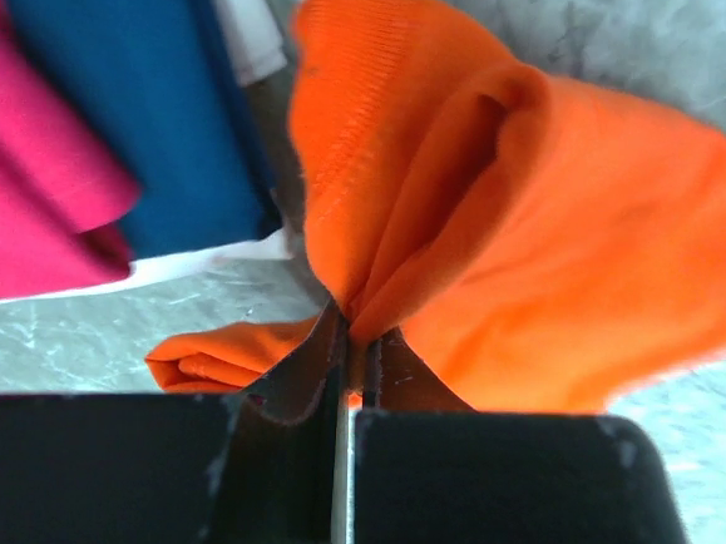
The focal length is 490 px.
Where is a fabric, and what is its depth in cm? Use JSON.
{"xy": [118, 23], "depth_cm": 11.9}
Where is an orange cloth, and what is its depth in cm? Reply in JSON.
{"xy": [564, 240], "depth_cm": 16.3}
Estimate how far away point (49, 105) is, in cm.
11.9
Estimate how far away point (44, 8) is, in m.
0.111
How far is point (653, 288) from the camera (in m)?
0.206
